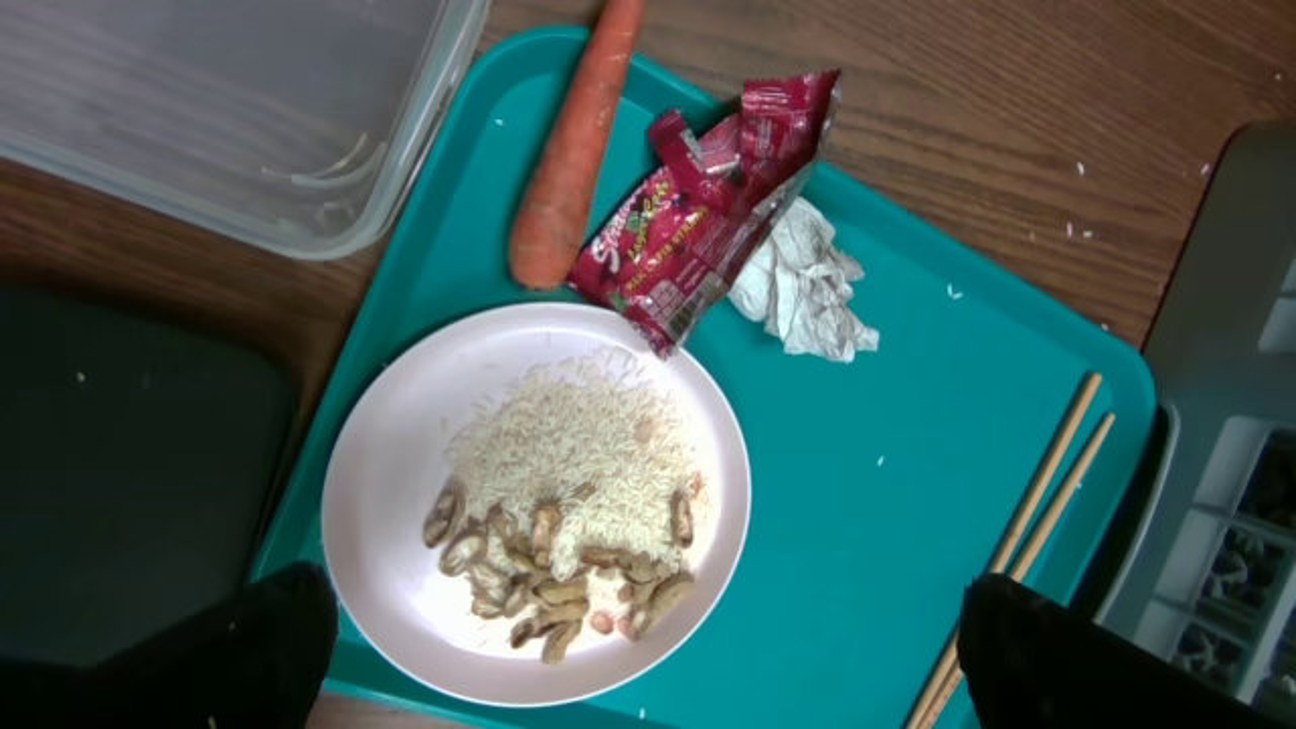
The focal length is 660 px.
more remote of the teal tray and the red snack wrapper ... teal tray
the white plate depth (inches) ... 11.0
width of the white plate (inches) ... 7.4
